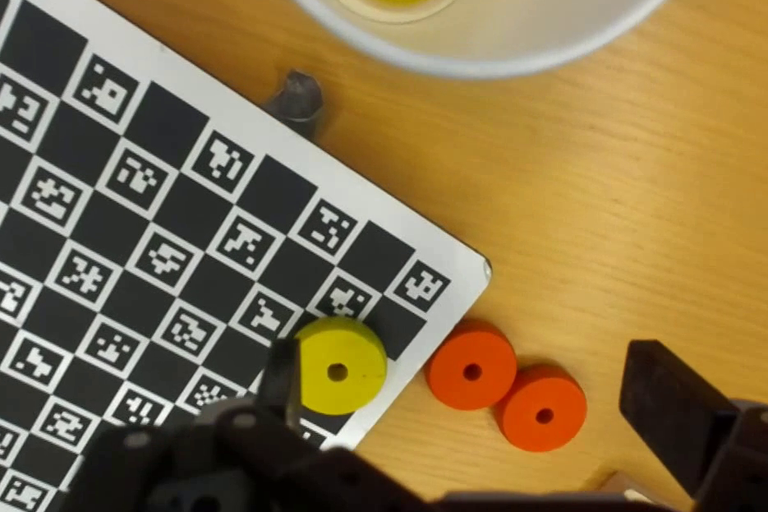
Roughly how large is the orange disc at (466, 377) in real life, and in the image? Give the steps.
Real size ≈ 3.6 cm
Edges: (445, 404), (502, 334)
Size in pixels = √((502 - 445)² + (404 - 334)²) = 90 px
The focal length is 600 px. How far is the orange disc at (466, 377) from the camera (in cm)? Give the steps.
Distance = focal length × real size / size in pixels = 600 × 3.6 / 90 = 24.0 cm
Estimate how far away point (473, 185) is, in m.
0.22
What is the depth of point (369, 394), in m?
0.22
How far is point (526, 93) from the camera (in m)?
0.21
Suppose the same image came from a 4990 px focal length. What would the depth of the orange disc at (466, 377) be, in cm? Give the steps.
Distance = focal length × real size / size in pixels = 4990 × 3.6 / 90 = 199.6 cm
